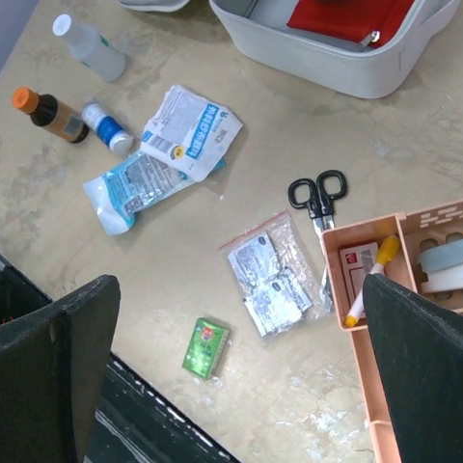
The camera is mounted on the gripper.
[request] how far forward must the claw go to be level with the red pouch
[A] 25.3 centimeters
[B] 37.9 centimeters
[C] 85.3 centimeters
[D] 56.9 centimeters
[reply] B
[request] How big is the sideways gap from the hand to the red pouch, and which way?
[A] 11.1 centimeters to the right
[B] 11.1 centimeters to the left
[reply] A
